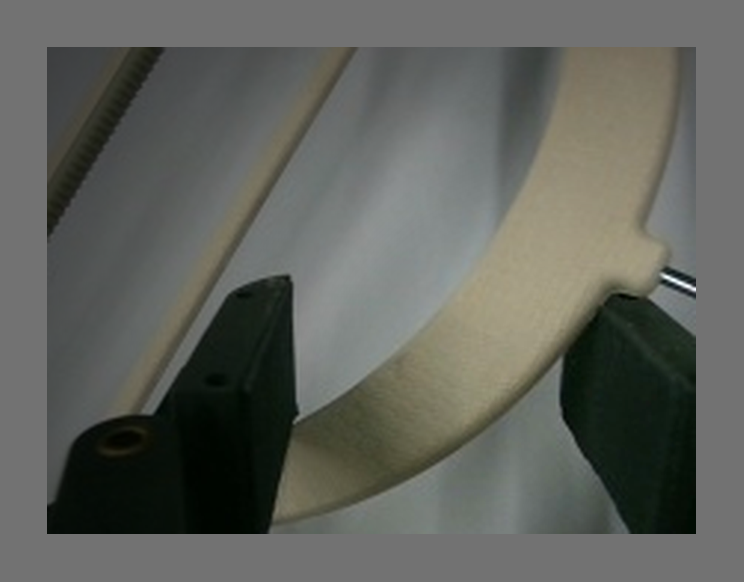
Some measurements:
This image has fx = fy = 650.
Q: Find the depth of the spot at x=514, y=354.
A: 8.8 centimeters.
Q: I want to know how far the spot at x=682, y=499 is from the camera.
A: 7.1 centimeters.
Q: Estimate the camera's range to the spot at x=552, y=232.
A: 8.9 centimeters.
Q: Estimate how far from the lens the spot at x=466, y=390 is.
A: 9.0 centimeters.
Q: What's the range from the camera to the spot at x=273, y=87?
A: 21.3 centimeters.
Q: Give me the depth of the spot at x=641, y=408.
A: 7.6 centimeters.
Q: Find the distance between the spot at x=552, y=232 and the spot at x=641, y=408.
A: 2.6 centimeters.
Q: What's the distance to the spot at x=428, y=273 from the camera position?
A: 15.6 centimeters.
